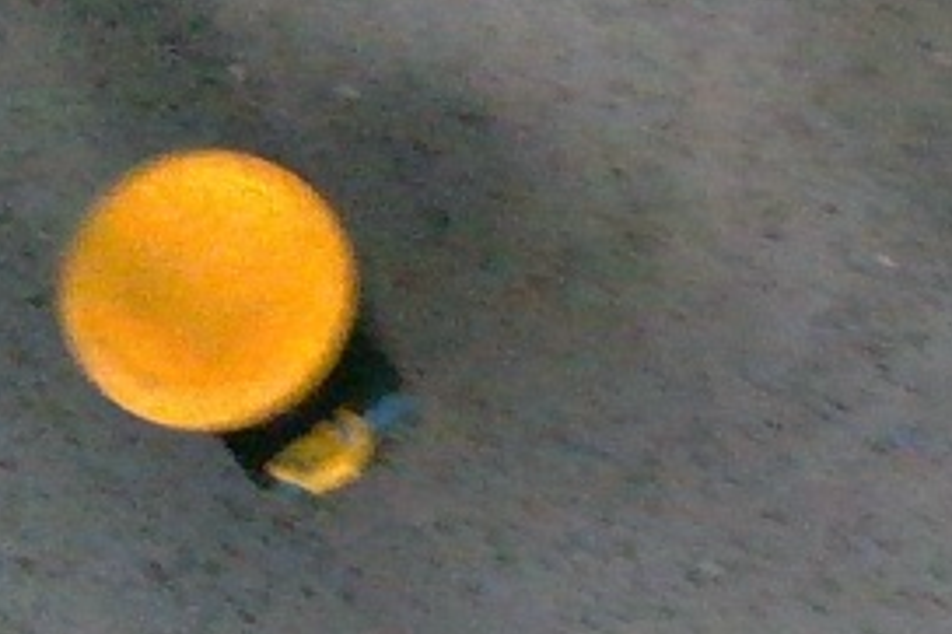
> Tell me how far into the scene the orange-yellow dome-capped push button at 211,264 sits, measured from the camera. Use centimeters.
I'd estimate 17.8 cm.
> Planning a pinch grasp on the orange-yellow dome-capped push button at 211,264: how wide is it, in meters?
0.037 m
